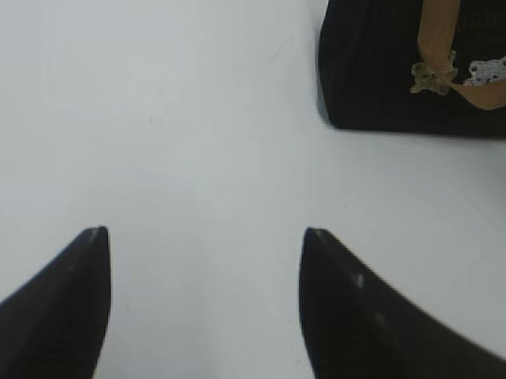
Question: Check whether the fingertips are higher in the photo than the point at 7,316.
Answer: yes

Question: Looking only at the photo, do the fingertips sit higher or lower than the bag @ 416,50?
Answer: lower

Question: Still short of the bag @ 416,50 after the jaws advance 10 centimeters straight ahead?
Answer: yes

